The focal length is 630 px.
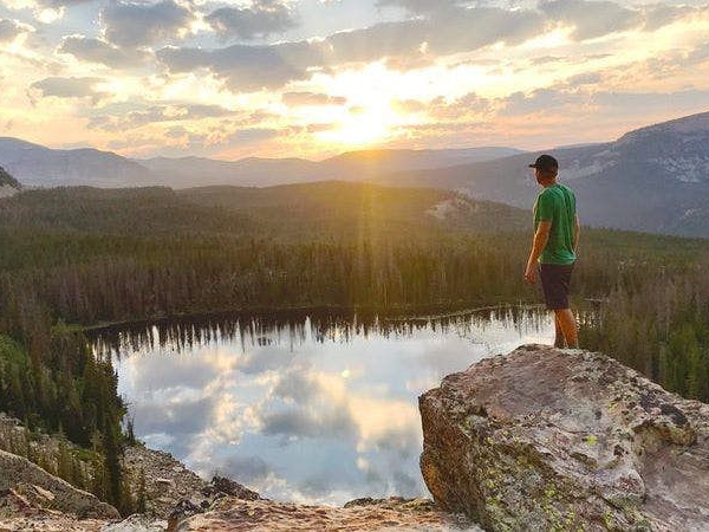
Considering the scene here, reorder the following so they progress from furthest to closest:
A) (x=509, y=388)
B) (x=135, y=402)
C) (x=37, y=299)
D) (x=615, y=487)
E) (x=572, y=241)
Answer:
(x=37, y=299) > (x=135, y=402) > (x=572, y=241) > (x=509, y=388) > (x=615, y=487)

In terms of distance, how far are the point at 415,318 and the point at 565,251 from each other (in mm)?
62018

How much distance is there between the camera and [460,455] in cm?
813

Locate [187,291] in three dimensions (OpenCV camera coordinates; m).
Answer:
(-20.75, 3.16, 78.28)

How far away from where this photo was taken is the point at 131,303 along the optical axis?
75801mm

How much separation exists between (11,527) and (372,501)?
5.08 metres

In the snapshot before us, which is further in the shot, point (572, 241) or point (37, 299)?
point (37, 299)

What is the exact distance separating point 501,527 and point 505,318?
6513 cm

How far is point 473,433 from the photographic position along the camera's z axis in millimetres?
8058

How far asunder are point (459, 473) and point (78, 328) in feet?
218

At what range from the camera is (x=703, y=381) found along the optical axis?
3750 cm

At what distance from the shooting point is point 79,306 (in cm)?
7224

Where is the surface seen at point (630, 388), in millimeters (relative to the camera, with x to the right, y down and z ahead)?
(3584, 1589, 8109)

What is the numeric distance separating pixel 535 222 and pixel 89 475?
2211cm

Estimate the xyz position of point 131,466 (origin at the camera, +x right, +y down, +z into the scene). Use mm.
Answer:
(-10996, 9898, 31180)

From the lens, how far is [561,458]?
716 cm

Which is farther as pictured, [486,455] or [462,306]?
[462,306]

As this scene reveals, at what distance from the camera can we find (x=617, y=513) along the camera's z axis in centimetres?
649

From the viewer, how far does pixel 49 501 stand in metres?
12.4

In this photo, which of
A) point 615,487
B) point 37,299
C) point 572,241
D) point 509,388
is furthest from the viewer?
point 37,299

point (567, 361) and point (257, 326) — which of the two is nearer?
point (567, 361)

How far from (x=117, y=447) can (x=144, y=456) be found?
111 inches

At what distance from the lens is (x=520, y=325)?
2597 inches
